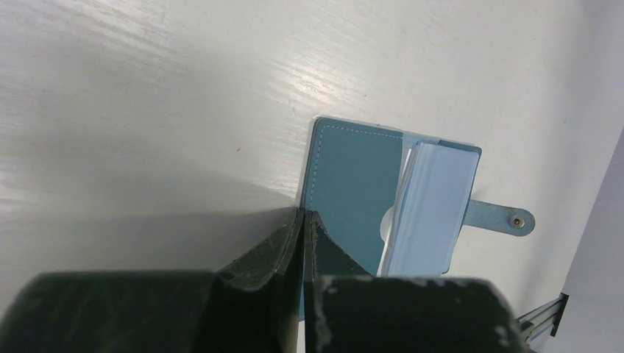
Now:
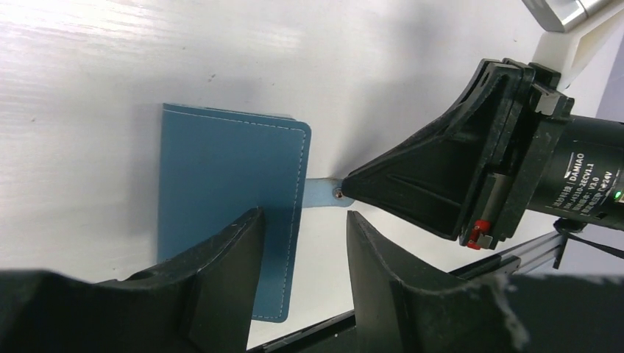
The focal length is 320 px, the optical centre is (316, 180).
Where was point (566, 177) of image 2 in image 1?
out of view
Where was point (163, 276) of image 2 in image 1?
on the gripper
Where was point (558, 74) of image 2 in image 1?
moved
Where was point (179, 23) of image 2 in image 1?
[368, 71]
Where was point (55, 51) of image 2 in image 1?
[276, 84]
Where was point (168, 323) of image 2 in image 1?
on the gripper
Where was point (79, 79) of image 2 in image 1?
[284, 114]
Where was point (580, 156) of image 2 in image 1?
out of view
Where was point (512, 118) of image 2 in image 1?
out of view
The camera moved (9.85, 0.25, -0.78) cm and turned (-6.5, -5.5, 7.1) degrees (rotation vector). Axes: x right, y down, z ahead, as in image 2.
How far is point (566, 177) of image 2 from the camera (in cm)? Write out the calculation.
In image 1: out of view, so can't triangulate
Depth by eye ≈ 15.6 cm
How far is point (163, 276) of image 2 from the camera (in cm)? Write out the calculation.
In image 1: it moves with the camera, so can't triangulate
Depth by eye ≈ 7.2 cm
